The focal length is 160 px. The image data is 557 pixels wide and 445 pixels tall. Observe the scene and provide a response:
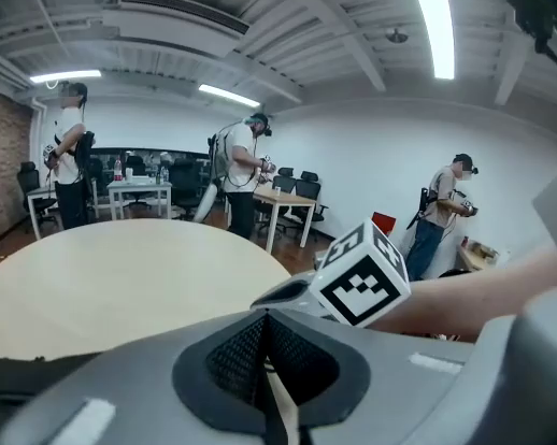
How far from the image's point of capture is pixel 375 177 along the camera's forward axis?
239.3cm

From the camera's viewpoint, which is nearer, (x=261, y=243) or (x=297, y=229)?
(x=261, y=243)

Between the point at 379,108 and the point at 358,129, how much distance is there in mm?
499

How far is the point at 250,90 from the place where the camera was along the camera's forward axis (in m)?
3.257

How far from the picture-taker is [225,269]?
0.440m

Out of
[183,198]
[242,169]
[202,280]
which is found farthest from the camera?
[183,198]

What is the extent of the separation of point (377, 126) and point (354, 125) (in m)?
0.421

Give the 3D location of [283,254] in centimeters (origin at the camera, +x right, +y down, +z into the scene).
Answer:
(6.9, 43.8, 220.2)

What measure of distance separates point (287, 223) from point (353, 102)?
2.630 metres

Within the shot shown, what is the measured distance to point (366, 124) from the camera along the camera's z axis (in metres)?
2.342

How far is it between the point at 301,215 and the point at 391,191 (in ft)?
4.969

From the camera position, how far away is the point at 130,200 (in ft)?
9.673

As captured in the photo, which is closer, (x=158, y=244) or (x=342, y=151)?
(x=158, y=244)

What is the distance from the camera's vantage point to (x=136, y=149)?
2.802m

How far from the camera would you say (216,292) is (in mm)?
345

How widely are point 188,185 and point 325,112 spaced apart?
9.661ft

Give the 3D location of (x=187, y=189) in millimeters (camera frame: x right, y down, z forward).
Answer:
(-1581, -592, 2564)

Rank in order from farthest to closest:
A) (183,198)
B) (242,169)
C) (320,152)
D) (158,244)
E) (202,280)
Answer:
1. (320,152)
2. (183,198)
3. (242,169)
4. (158,244)
5. (202,280)

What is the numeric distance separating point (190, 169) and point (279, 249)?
2118mm

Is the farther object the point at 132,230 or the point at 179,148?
the point at 179,148

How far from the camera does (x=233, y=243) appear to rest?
59.8 centimetres

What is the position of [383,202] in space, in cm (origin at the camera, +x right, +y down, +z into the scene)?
(166.6, -32.7, 235.1)

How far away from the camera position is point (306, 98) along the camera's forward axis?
2949mm
